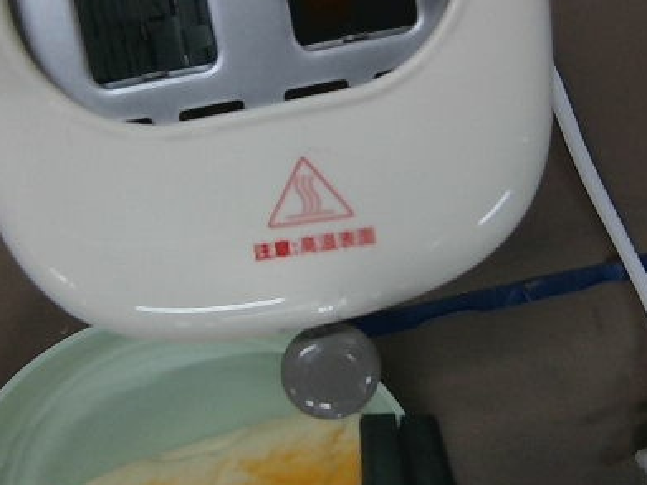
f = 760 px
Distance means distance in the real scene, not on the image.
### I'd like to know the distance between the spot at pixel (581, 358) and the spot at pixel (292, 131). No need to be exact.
Just about 230 mm.

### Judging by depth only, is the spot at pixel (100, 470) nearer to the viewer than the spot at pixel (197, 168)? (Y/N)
N

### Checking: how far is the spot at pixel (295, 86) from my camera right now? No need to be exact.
About 158 mm.

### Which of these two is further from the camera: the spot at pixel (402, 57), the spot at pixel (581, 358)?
I think the spot at pixel (581, 358).

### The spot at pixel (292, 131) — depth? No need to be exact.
About 156 mm.

